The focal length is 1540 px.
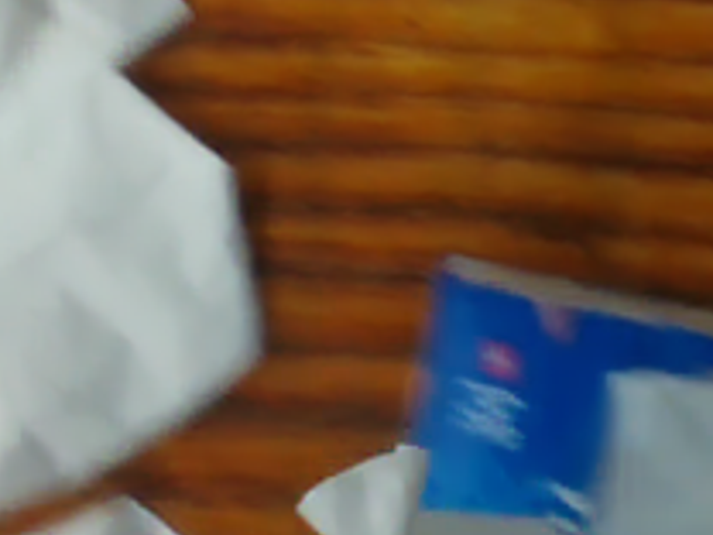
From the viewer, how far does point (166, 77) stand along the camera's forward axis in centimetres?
41.5

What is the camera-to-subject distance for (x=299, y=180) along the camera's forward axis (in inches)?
16.37

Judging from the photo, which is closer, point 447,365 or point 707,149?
point 447,365

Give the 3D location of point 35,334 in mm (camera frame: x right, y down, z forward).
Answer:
(-83, 17, 407)

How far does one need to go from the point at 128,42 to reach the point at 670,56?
0.473 ft

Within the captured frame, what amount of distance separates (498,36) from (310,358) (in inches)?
3.96

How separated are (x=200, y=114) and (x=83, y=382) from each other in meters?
0.077

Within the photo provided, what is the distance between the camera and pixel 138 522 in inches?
16.68

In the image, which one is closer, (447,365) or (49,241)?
(447,365)

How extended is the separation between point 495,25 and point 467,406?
0.106 metres

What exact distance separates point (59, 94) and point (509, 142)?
0.391 ft

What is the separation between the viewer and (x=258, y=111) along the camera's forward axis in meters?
0.415

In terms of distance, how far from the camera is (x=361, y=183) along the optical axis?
1.362ft

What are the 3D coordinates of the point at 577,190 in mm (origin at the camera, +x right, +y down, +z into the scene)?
(59, -21, 413)

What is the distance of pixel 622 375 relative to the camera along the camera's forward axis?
36.8cm

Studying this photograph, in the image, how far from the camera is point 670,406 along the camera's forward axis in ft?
1.205

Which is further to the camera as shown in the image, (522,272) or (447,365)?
(522,272)

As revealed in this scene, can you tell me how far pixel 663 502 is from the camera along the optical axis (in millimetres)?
362

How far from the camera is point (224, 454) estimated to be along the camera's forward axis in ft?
1.388

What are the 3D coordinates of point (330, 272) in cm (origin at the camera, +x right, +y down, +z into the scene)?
(-0.7, 0.1, 41.8)

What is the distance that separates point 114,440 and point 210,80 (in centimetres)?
9.9
